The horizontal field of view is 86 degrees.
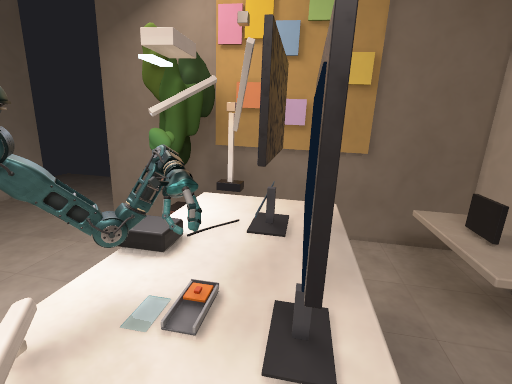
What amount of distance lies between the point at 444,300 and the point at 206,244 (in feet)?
6.291

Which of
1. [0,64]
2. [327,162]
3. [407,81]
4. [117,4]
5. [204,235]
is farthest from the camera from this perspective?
[0,64]

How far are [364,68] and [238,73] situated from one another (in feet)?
3.991

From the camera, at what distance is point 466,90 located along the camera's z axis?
8.179 ft

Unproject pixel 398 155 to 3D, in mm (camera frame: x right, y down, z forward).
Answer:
(1421, -364, 2728)

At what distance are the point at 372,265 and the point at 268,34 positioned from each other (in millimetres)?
2244

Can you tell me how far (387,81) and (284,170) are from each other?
4.251 feet

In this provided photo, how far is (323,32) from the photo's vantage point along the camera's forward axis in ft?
8.427

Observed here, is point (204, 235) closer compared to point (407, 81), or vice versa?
point (204, 235)

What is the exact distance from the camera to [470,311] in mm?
1910

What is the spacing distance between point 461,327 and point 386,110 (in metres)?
1.885

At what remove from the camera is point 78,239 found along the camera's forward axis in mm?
2739

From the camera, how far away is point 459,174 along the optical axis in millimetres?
2670

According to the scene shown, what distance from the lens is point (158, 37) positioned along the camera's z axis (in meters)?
1.008

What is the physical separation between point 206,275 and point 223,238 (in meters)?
0.298

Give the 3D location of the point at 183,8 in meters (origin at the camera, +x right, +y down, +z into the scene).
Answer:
(-0.731, -1.849, 2.757)

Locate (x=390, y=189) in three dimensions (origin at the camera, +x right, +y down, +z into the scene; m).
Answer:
(1.386, -0.026, 2.819)

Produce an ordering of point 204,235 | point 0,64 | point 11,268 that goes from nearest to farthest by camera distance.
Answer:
point 204,235
point 11,268
point 0,64

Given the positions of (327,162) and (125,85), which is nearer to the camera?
(327,162)

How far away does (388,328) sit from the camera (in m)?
1.715

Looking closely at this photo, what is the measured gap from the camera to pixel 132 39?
2923mm

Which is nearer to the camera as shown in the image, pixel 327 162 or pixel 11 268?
pixel 327 162

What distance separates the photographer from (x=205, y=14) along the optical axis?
107.62 inches
